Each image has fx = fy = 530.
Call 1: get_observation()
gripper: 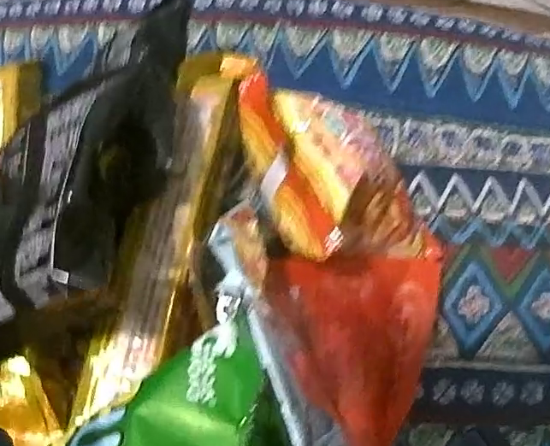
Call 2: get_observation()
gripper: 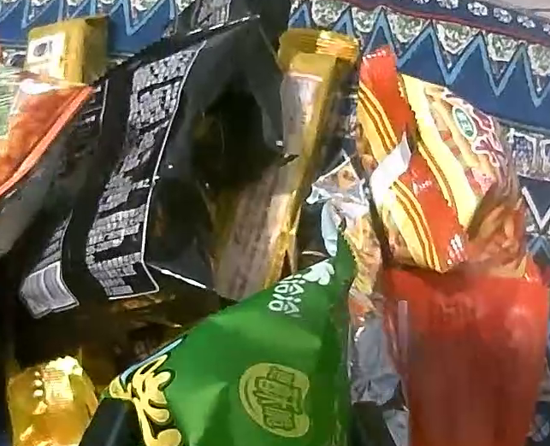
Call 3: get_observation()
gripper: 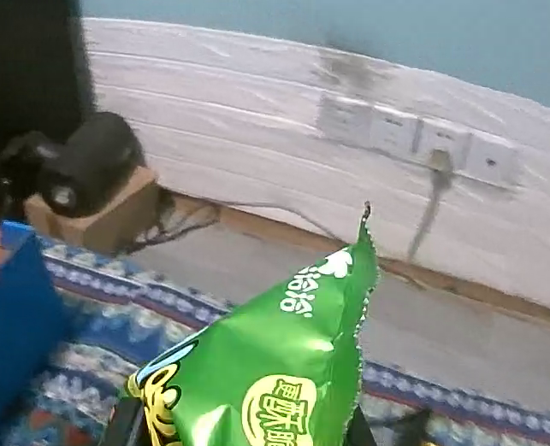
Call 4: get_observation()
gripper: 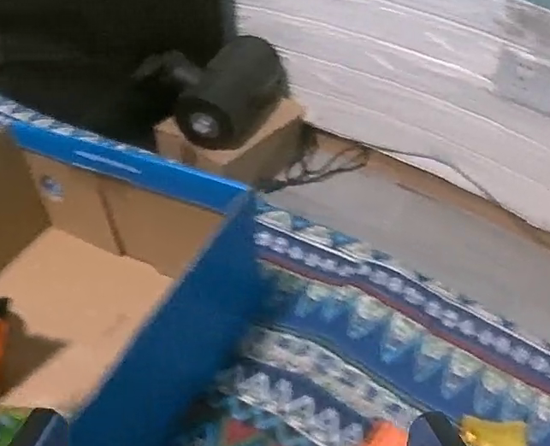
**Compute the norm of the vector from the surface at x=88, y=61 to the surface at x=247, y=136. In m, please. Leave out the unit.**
0.305

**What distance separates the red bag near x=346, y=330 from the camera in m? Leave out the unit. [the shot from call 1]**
0.186

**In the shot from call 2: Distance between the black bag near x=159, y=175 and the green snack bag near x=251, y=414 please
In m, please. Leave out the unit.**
0.066

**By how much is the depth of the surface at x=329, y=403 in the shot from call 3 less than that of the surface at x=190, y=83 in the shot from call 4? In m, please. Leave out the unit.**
0.779

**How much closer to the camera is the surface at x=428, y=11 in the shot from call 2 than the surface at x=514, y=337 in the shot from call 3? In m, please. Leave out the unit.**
0.648

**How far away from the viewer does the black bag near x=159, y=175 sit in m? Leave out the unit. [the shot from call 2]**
0.129

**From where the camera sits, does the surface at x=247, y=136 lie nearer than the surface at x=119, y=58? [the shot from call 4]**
no

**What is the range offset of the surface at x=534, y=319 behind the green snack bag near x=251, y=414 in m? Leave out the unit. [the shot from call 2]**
0.090

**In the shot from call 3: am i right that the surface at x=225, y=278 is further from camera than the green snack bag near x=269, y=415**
yes

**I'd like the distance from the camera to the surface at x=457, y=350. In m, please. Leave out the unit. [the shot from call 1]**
0.219

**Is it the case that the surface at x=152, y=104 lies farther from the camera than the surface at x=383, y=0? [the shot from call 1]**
no

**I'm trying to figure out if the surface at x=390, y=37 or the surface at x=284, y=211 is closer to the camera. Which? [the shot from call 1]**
surface at x=284, y=211

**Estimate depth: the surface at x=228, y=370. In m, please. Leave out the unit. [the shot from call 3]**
0.097

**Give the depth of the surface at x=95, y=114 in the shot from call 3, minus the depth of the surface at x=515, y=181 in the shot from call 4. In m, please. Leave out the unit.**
0.200

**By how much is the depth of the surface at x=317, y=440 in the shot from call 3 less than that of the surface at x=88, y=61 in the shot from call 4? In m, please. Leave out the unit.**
0.659

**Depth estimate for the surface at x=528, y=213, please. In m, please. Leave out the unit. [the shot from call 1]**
0.244

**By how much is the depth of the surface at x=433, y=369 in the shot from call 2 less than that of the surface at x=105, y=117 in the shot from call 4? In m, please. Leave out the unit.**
0.677

